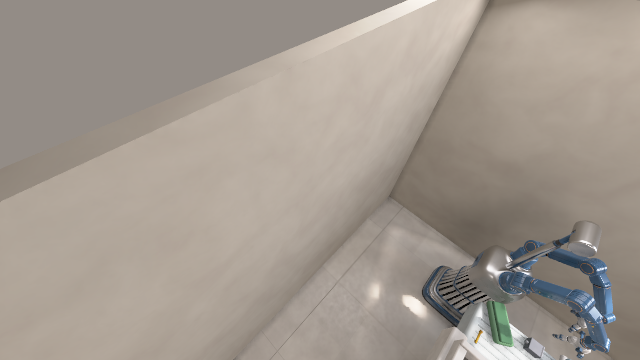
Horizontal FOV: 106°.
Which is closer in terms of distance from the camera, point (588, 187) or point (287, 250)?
point (287, 250)

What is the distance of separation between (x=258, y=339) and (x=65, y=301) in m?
2.237

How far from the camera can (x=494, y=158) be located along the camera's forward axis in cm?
219.4

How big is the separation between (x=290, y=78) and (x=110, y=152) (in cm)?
46.0

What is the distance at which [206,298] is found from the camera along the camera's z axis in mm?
1140

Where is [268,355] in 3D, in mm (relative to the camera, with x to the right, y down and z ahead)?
(-493, 1679, 2352)

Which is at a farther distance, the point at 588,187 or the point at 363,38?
the point at 588,187

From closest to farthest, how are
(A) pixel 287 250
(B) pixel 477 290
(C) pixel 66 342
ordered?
(C) pixel 66 342
(A) pixel 287 250
(B) pixel 477 290

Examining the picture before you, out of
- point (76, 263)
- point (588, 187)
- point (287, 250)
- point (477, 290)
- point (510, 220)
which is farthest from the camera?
point (510, 220)

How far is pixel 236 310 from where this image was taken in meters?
1.555

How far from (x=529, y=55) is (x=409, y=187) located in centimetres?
178.4

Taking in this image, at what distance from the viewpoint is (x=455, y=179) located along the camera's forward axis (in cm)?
260.1

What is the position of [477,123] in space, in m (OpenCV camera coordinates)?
(1.363, -0.489, 2.127)

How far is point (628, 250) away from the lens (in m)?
1.880

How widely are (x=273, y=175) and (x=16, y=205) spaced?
0.628 m

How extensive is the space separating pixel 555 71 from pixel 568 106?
259 mm

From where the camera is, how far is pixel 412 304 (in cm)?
269.4

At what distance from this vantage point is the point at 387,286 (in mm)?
2792

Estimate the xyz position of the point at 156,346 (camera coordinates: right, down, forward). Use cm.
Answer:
(-70.3, 71.6, 105.7)

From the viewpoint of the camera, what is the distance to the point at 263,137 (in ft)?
2.522

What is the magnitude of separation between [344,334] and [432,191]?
1.845m

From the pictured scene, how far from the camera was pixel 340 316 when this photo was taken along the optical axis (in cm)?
258.4

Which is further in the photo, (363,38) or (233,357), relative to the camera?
(233,357)
